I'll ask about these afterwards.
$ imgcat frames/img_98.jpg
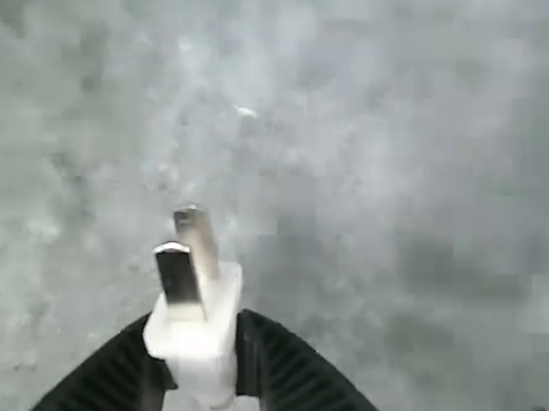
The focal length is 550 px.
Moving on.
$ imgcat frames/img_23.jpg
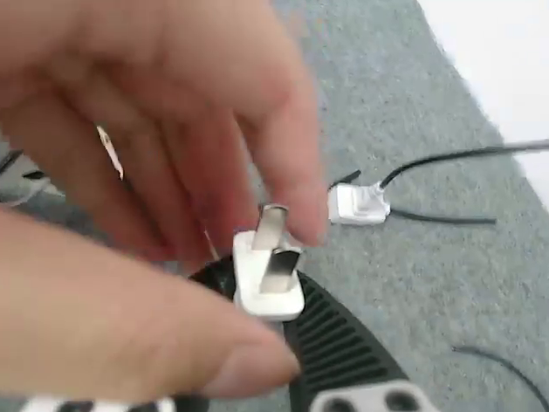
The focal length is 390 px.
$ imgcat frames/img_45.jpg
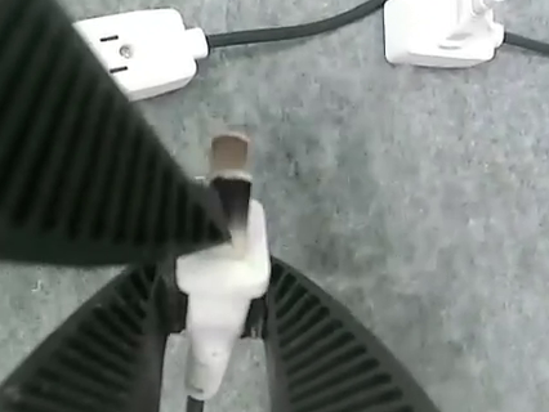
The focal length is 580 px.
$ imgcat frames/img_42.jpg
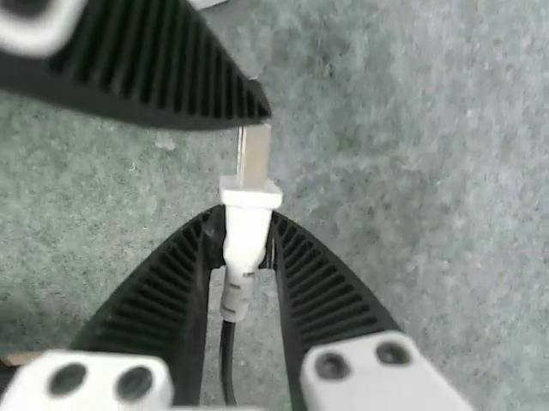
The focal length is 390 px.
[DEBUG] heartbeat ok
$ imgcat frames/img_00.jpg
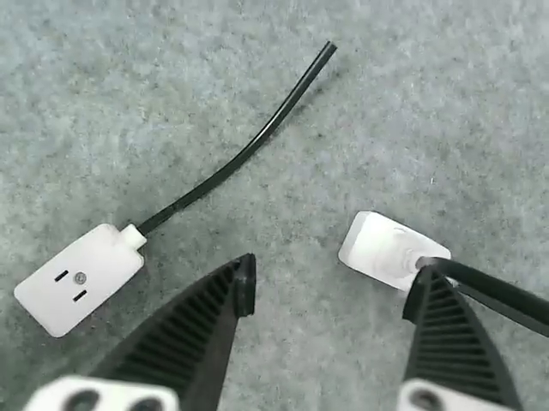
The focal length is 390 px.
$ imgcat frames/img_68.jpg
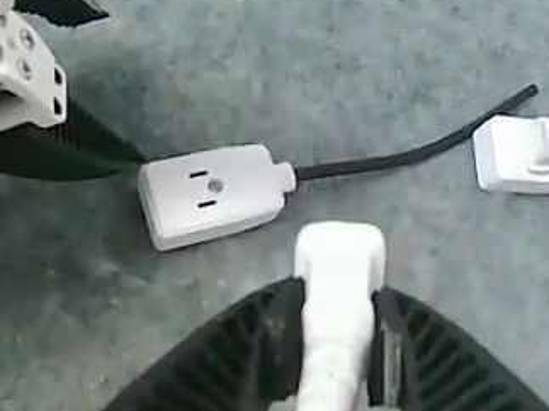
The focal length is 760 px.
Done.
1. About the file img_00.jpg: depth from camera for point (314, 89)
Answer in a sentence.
That's 0.20 m.
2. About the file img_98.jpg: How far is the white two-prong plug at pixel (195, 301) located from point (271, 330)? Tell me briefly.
Somewhere around 0.02 m.
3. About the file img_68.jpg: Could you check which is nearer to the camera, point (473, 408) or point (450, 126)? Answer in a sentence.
Point (473, 408) is in front.
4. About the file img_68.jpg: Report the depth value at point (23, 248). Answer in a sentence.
It's roughly 0.29 m from the lens.
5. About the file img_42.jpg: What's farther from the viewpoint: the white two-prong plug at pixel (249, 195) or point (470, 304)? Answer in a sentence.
It's point (470, 304).
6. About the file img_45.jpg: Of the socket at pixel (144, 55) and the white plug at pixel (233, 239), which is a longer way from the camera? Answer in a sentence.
The socket is further.
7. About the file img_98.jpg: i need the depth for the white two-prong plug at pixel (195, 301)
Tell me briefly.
Approximately 0.10 m.
